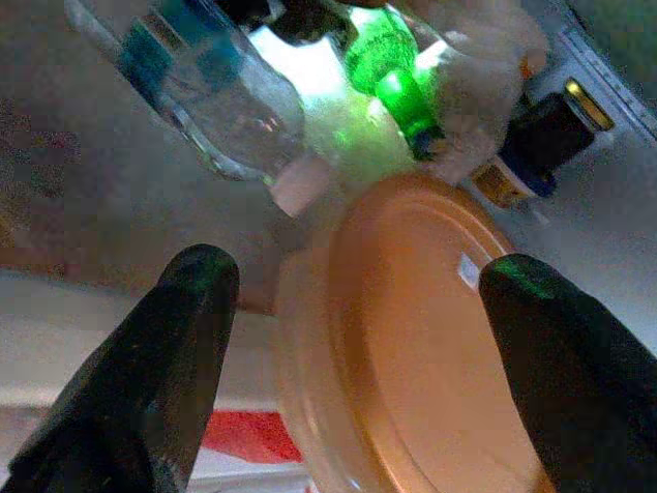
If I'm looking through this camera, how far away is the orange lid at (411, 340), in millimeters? The depth is 157 mm.
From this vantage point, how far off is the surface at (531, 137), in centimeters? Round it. 42 cm.
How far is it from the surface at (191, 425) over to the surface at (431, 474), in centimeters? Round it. Straight line: 9 cm.
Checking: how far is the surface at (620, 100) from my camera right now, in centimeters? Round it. Roughly 41 cm.
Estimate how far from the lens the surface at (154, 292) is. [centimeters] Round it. Looks like 8 cm.
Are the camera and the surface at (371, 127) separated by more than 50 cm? no
